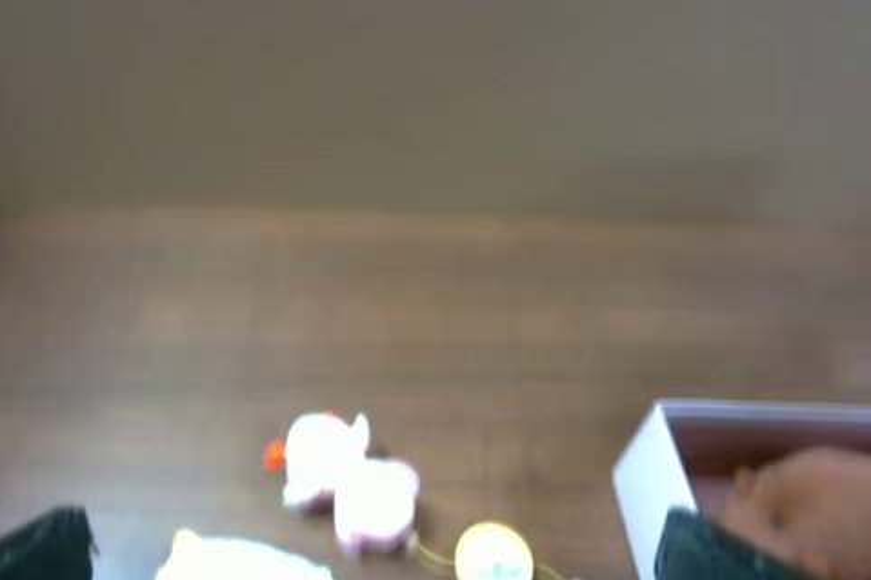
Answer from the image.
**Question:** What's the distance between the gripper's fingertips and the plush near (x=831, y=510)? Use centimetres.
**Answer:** 37.1 cm

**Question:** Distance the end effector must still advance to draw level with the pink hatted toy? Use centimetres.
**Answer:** 21.8 cm

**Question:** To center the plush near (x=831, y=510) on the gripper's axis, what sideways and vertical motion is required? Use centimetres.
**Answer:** 26.6 cm right / 17.4 cm down

